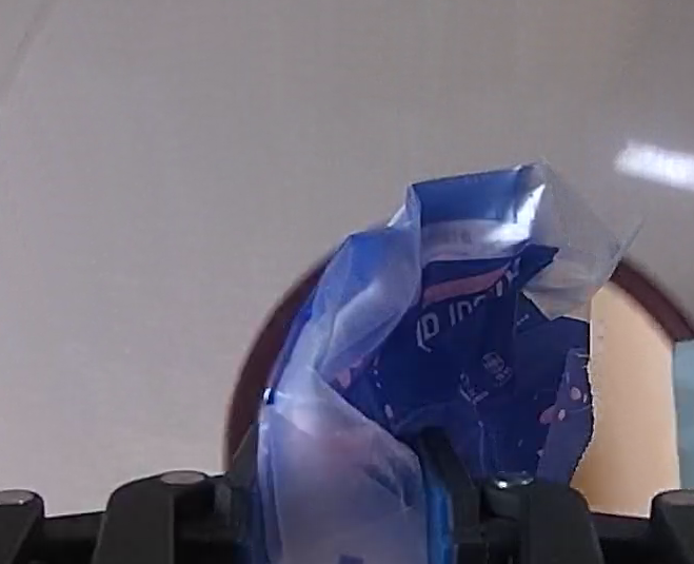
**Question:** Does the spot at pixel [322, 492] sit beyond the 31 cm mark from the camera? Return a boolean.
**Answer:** false

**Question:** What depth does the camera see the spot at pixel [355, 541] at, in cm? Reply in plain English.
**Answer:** Close to 12.7 cm.

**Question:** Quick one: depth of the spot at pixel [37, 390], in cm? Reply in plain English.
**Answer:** Approximately 57.7 cm.

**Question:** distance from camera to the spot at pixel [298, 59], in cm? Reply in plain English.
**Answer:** It's 74.8 cm away.

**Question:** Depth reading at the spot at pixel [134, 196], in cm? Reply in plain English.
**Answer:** It's 66.0 cm away.

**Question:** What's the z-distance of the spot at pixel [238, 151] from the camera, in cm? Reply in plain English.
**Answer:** Maybe 69.4 cm.

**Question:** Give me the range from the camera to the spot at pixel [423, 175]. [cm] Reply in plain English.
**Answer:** Roughly 70.5 cm.

